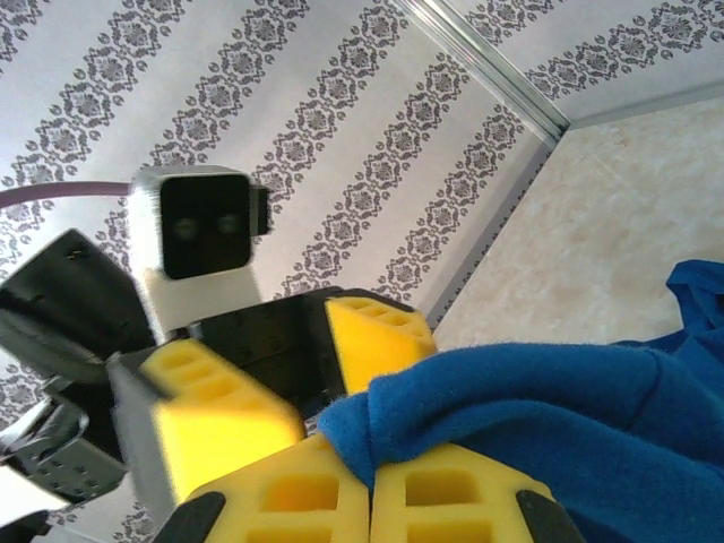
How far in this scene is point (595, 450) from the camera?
0.281 ft

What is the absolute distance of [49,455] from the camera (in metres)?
0.249

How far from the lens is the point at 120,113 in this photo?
0.630 m

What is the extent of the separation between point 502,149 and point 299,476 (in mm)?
797

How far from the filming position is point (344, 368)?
0.195 meters

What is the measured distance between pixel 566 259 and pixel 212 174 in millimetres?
483

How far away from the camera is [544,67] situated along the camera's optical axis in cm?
68.0

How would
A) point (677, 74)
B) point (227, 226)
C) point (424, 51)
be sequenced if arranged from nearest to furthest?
point (227, 226), point (677, 74), point (424, 51)

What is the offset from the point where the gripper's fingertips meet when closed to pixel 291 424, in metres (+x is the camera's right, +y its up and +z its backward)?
(-0.019, -0.003, -0.021)

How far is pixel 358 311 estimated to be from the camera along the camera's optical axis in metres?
0.186

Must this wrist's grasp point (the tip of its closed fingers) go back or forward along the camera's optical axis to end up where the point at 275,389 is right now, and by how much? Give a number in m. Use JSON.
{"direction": "forward", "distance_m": 0.106}

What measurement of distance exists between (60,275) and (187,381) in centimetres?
13.0

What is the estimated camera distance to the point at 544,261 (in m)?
0.579

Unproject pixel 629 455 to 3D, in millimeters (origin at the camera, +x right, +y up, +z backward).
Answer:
(53, -35, -87)

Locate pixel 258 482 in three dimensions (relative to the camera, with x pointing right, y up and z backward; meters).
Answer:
(-0.016, -0.031, -0.067)

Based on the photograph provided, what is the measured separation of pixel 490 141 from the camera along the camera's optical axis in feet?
2.537

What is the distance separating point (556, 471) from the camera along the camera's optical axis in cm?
8.6

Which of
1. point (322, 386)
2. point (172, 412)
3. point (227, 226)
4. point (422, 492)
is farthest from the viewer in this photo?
point (322, 386)

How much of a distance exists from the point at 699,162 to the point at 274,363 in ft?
1.606

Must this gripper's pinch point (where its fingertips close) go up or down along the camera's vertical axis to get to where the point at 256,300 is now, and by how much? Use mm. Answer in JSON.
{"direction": "up", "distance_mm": 24}

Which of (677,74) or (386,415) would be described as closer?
(386,415)

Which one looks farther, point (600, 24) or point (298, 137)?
point (298, 137)

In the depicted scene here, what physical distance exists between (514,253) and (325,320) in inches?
20.18

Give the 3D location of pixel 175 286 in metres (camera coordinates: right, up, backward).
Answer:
(-0.079, -0.004, -0.187)

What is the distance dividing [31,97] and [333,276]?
19.42 inches

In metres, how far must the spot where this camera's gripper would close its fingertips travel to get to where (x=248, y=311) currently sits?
0.111
